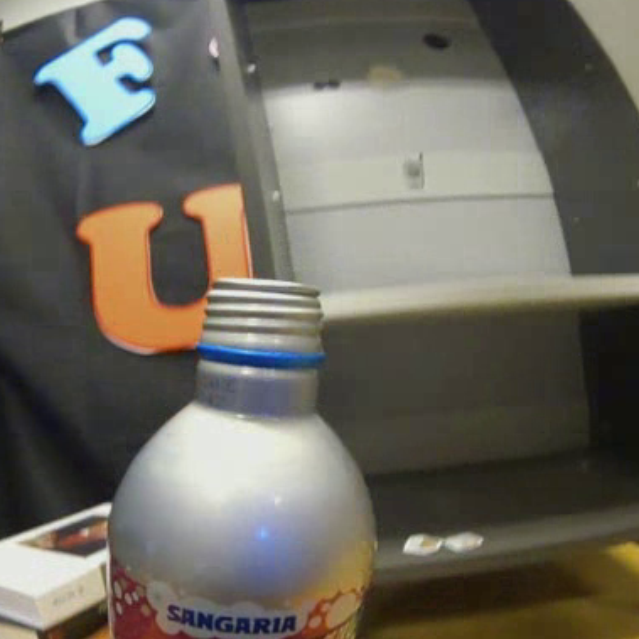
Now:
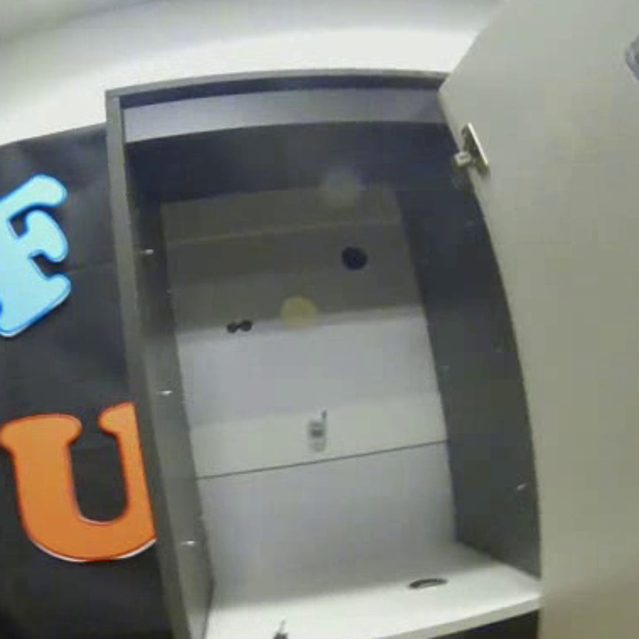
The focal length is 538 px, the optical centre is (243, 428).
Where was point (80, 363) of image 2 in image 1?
[165, 160]
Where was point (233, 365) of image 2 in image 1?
[321, 116]
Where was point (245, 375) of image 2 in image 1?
[334, 124]
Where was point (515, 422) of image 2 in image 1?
[610, 125]
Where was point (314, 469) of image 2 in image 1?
[413, 210]
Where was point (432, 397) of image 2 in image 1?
[530, 156]
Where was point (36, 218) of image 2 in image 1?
[122, 49]
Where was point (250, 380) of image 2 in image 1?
[339, 128]
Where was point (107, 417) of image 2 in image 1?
[191, 201]
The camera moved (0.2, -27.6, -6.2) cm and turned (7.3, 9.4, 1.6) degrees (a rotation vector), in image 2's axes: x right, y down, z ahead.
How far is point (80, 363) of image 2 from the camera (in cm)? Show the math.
Match in image 1: (165, 160)
Lens distortion: too large to triangulate
Estimated depth ~ 88.8 cm
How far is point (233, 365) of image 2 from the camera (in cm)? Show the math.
Match in image 1: (321, 116)
Lens distortion: too large to triangulate
Estimated depth ~ 68.7 cm
